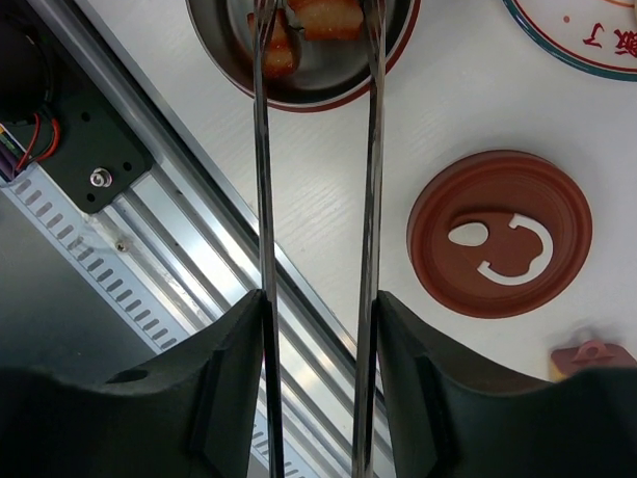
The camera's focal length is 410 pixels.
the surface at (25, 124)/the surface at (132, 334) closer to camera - The surface at (25, 124).
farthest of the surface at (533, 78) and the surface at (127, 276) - The surface at (127, 276).
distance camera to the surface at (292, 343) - 33.3 centimetres.
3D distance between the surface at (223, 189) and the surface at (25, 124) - 13.7 centimetres.
